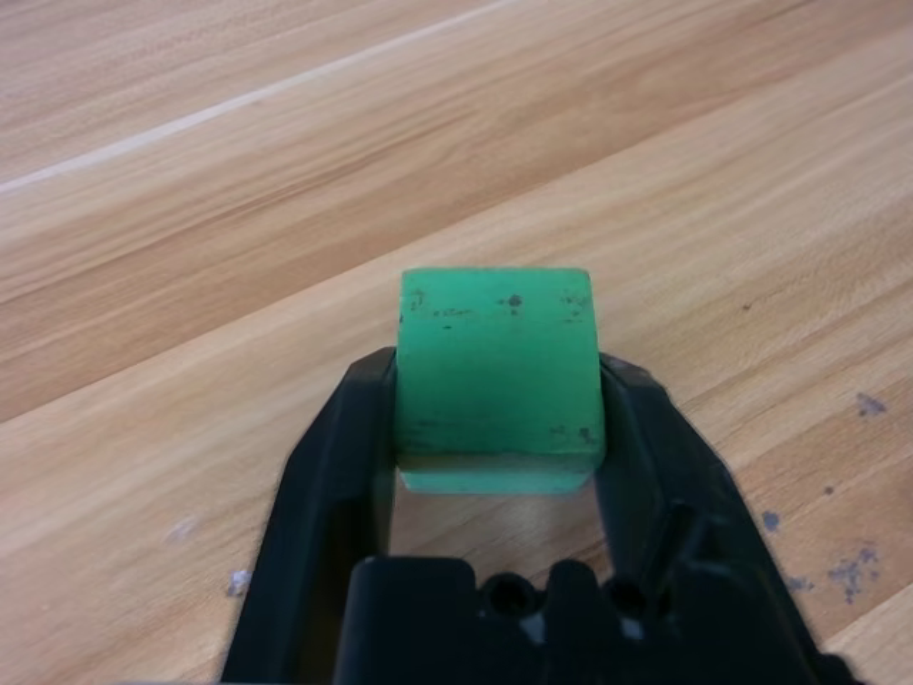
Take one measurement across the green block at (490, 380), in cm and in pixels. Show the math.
True size ≈ 3.8 cm
Edge pixels: (397, 380), (599, 380)
Size in the image = 599 − 397 = 202 px
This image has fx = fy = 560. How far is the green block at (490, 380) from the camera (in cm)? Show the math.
Distance from the camera = focal length × true size ÷ size in the image = 560 × 3.8 ÷ 202 = 10.5 cm
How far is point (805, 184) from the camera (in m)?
0.176
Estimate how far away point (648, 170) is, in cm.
18.1
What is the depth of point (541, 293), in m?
0.113
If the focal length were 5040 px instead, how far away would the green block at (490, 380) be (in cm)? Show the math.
Distance from the camera = focal length × true size ÷ size in the image = 5040 × 3.8 ÷ 202 = 94.8 cm
